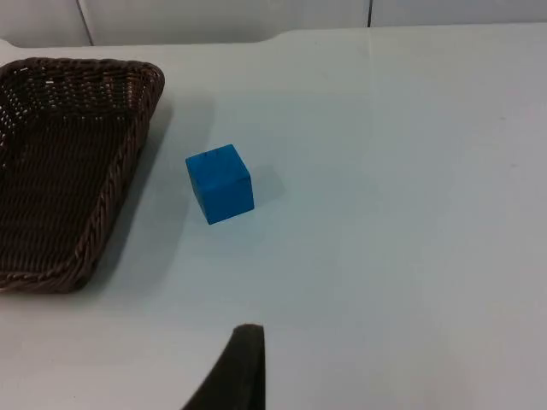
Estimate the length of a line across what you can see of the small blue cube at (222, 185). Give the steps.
Actual size ≈ 6.8 cm
Edge pixels: (210, 150), (233, 216)
Apparent size = √((233 - 210)² + (216 - 150)²) = 70 px
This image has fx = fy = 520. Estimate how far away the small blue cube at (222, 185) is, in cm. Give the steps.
Distance = focal length · actual size / apparent size = 520 · 6.8 / 70 = 50.5 cm
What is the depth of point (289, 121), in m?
0.606
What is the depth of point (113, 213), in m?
0.483
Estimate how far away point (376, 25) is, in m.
0.728
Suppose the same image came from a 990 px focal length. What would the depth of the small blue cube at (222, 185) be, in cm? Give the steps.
Distance = focal length · actual size / apparent size = 990 · 6.8 / 70 = 96.2 cm
